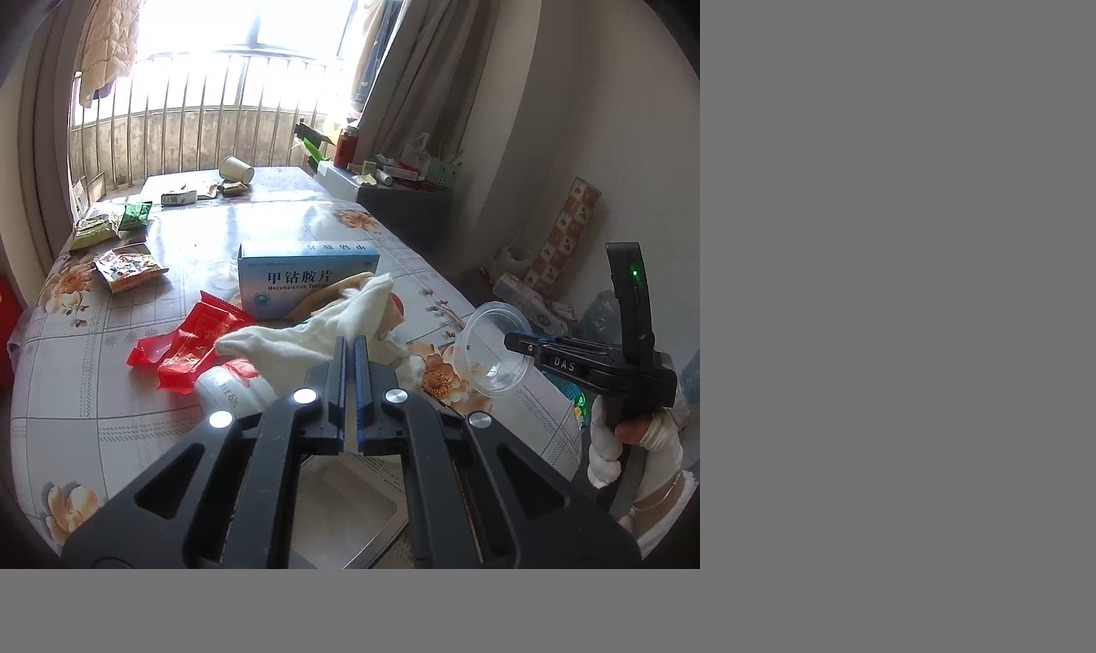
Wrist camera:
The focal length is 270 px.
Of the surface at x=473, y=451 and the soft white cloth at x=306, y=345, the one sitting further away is the soft white cloth at x=306, y=345.
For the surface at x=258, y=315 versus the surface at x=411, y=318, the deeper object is the surface at x=411, y=318.
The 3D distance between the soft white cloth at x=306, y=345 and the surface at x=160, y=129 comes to 215.5 cm.
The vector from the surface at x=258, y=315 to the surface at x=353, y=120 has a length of 149.9 cm.
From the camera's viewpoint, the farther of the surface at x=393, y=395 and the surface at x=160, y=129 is the surface at x=160, y=129.
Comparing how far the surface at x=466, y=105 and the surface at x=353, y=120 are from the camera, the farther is the surface at x=353, y=120.
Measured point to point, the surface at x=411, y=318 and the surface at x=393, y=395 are 23.6 cm apart.
